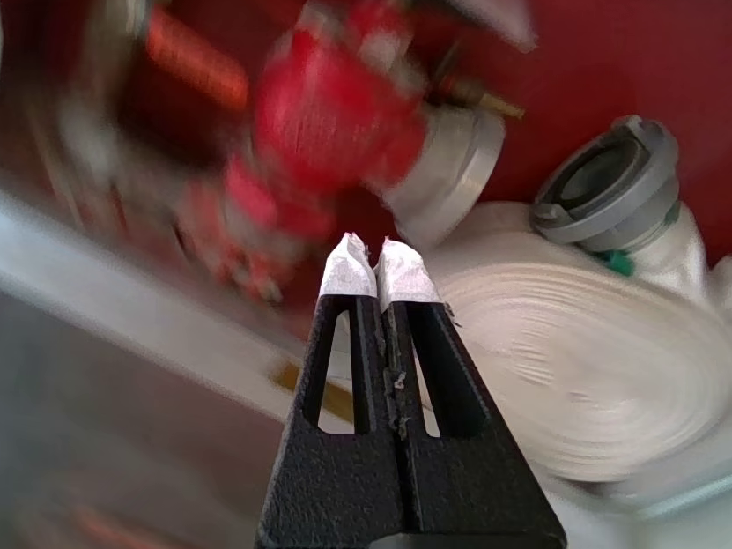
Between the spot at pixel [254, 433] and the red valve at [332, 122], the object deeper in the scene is the spot at pixel [254, 433].
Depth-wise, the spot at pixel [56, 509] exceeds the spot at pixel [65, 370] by 16.8cm.
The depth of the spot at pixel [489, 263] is 40.9cm.
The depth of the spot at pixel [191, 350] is 42.9cm.
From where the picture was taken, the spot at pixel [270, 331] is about 43.1cm away.
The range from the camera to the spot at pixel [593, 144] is 44.4cm.
